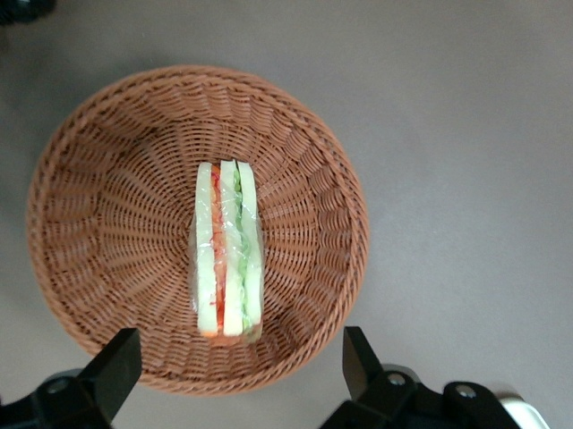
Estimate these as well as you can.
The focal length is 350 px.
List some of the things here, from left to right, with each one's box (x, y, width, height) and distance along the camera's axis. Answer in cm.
1. brown wicker basket: [28, 66, 340, 329], 32.8 cm
2. wrapped sandwich: [190, 161, 73, 183], 26.6 cm

